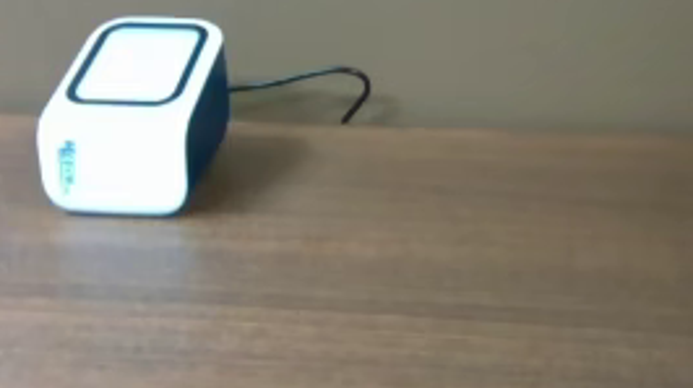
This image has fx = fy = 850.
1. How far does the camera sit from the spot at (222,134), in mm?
roughly 585 millimeters
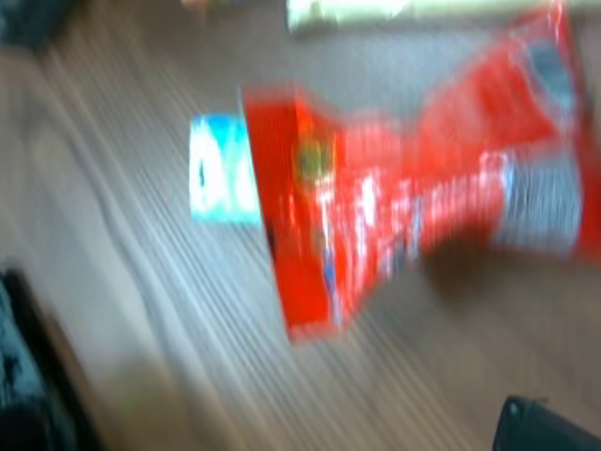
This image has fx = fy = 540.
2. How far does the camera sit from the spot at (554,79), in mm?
roughly 234 millimeters
